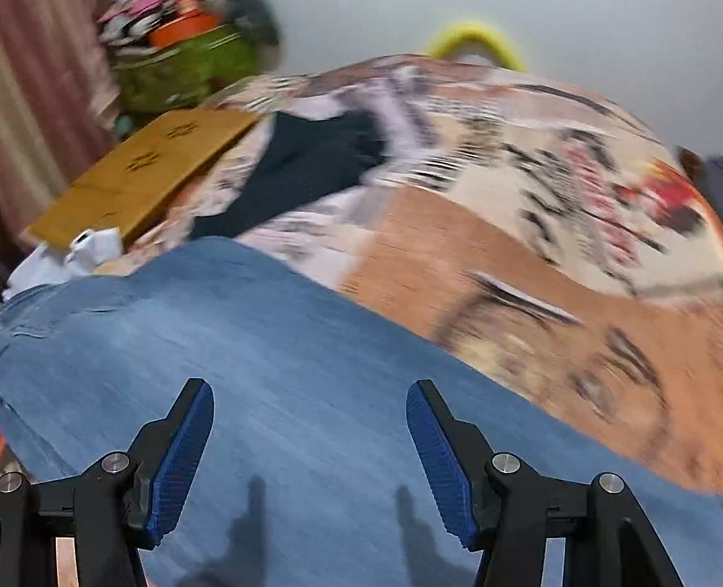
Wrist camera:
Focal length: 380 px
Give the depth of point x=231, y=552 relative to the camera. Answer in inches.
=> 5.6
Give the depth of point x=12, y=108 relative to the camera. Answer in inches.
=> 36.0
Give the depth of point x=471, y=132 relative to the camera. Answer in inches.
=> 23.2
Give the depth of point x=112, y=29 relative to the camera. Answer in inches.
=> 45.9
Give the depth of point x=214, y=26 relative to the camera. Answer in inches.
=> 49.4
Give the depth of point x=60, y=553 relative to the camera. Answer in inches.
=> 4.8
